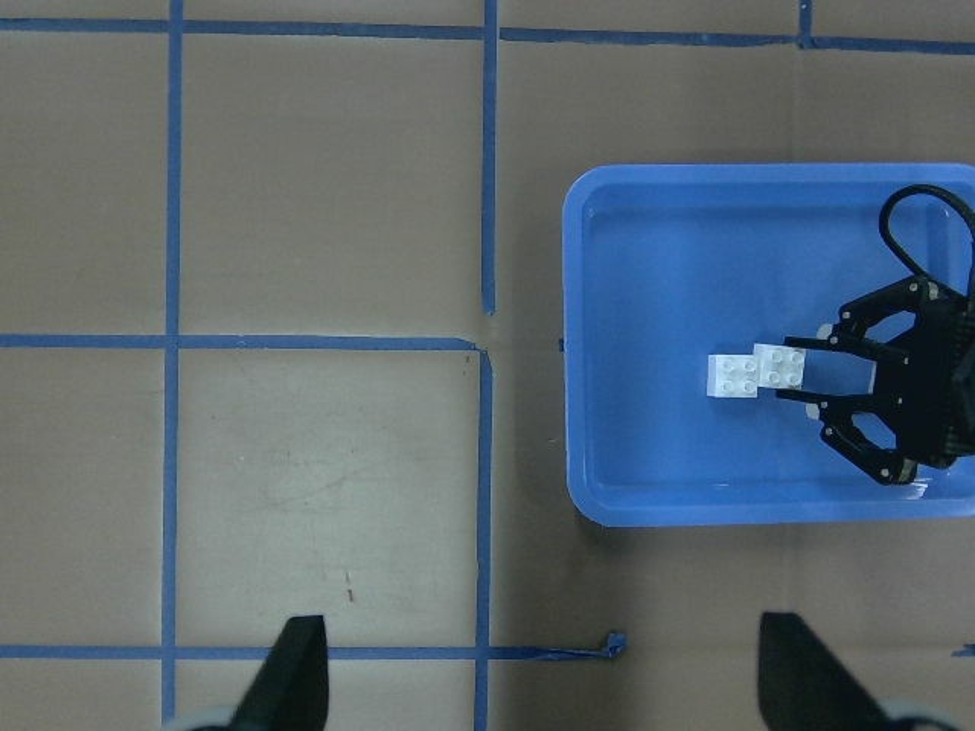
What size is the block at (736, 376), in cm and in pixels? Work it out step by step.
Real span: about 3.6 cm
Edge pixels: (709, 376), (757, 376)
Span in pixels = 757 - 709 = 48 px
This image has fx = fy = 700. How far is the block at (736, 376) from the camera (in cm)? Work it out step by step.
Depth = focal length * real span / span in pixels = 700 * 3.6 / 48 = 52.5 cm
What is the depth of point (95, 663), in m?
0.537
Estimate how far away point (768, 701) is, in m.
0.140
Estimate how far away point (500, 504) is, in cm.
54.6
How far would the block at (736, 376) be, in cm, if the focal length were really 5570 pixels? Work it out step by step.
Depth = focal length * real span / span in pixels = 5570 * 3.6 / 48 = 417.8 cm
